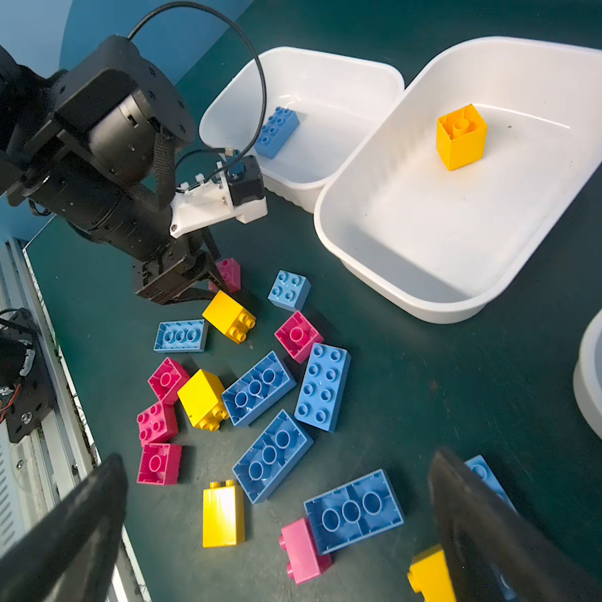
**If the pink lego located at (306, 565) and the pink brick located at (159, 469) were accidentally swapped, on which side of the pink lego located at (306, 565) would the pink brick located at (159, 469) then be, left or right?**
Right

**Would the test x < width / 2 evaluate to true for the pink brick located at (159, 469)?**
Yes

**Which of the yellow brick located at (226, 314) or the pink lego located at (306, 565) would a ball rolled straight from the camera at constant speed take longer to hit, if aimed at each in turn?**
The yellow brick

